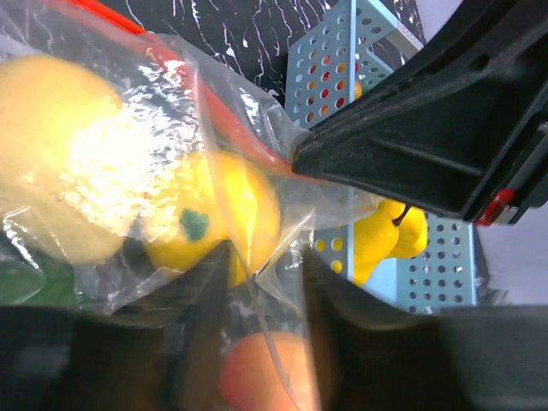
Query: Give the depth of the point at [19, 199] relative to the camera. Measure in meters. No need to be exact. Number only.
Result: 0.12
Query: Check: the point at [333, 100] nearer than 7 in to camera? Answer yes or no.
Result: no
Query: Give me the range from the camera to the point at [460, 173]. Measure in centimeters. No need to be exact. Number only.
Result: 15
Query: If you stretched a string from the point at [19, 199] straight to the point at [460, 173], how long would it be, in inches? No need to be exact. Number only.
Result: 7
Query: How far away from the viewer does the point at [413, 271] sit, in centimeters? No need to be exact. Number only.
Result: 39
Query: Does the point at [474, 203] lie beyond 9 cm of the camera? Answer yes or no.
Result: yes
